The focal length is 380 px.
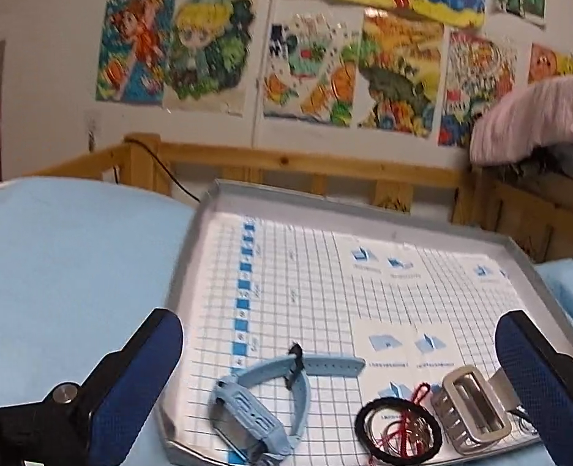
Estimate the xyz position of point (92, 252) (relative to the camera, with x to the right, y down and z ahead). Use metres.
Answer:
(-0.155, 0.018, 0.271)

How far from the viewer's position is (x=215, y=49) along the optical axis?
3.293 feet

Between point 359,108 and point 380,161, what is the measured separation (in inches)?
6.77

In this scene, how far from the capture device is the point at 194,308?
0.266 meters

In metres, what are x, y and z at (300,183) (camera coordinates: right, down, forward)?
(0.040, -0.144, 1.103)

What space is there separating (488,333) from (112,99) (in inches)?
46.19

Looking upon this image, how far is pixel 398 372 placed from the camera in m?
0.259

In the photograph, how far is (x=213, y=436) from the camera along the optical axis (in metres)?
0.194

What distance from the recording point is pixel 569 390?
5.9cm

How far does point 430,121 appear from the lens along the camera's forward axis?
3.484 feet

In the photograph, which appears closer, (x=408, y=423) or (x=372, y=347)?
(x=408, y=423)

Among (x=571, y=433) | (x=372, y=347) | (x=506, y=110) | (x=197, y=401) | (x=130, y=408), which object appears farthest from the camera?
(x=506, y=110)

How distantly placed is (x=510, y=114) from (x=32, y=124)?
1532 millimetres

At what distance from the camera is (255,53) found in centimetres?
100.7

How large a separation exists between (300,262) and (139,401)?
254 mm

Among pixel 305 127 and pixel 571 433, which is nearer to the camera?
pixel 571 433

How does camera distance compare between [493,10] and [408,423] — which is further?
[493,10]

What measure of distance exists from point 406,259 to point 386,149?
31.27 inches

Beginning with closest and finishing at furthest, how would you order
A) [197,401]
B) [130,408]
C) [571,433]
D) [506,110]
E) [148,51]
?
[571,433]
[130,408]
[197,401]
[506,110]
[148,51]

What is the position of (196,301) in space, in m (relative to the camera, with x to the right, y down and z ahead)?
(-0.067, 0.051, 0.271)

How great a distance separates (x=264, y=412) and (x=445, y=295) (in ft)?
0.757

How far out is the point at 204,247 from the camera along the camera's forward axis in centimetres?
31.9

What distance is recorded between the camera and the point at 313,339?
0.882 feet
